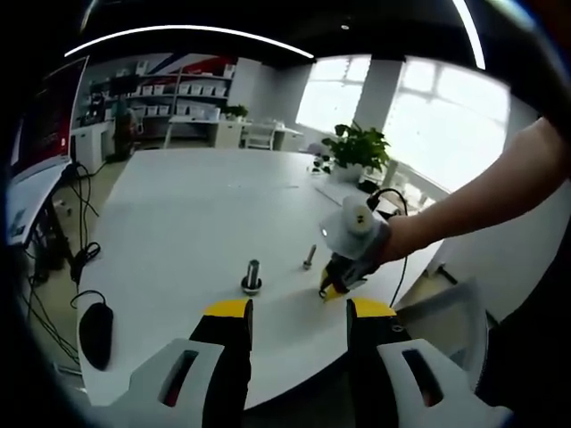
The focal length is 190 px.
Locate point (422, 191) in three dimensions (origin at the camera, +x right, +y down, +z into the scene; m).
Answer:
(1.733, -0.360, 2.192)

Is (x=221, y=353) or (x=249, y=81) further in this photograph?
(x=249, y=81)

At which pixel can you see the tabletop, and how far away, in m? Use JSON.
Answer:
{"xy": [178, 223], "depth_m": 0.395}

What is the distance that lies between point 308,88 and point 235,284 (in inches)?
183.23

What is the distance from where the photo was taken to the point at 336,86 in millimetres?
3101

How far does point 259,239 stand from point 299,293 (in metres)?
0.165

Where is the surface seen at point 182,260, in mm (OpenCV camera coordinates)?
(-223, 85, 311)

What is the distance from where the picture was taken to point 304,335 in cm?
25.6

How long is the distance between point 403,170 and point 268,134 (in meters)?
2.309

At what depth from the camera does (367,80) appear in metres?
2.357

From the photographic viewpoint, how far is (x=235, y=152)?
1.022 m

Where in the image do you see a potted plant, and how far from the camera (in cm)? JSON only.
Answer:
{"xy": [357, 147], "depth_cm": 98.6}

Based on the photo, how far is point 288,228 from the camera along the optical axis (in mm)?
504

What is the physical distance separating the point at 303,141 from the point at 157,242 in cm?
410.0

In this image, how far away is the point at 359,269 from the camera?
0.263 metres

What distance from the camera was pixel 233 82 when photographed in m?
4.058

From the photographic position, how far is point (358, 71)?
264.1 cm

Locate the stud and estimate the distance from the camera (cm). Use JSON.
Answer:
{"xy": [252, 275], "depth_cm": 28.0}

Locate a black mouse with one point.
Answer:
[95, 332]

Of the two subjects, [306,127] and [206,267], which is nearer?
[206,267]

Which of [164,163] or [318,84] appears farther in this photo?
[318,84]
